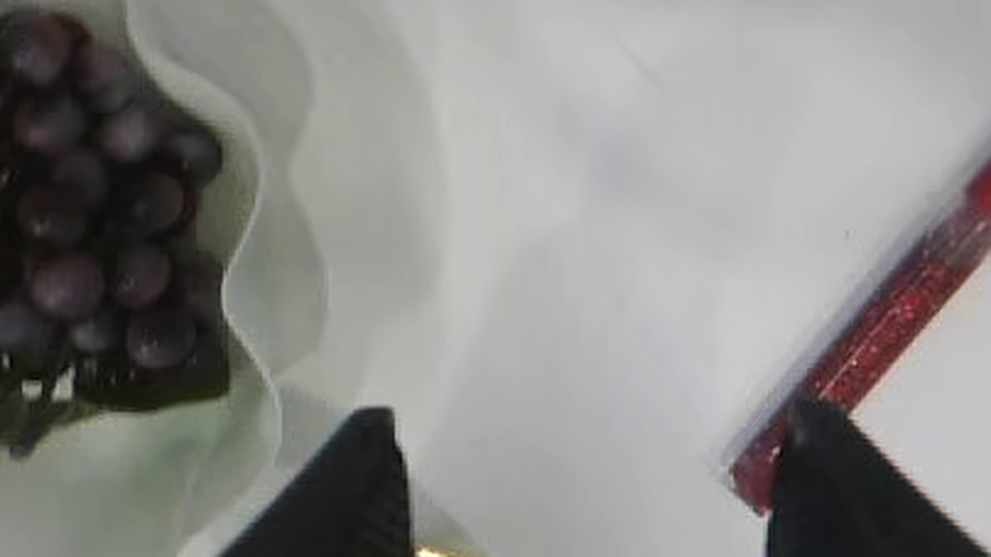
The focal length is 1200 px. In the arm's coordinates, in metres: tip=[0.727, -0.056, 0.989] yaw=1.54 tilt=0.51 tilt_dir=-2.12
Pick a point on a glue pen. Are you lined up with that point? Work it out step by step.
Glue pen: pixel (918, 290)
Spot straight below the gripper: (916, 159)
Offset right in the picture ≈ 0.004 m
Offset up in the picture ≈ -0.030 m
Picture right, in the arm's axes = (cos(yaw), sin(yaw)) = (cos(1.54), sin(1.54)) = (0.031, 1.000)
Picture up, in the arm's axes = (-sin(yaw), cos(yaw)) = (-1.000, 0.031)
Move = offset right × picture right + offset up × picture up = 0.004 × (0.031, 1.000) + (-0.030) × (-1.000, 0.031) = (0.030, 0.003) m
New position = tip + move = (0.727, -0.056) + (0.030, 0.003) = (0.757, -0.053) m
Length of the move = √(0.030² + 0.003²) = 0.030 m
Lined up (within 0.02 m)? 0.030 ≥ 0.02, so no
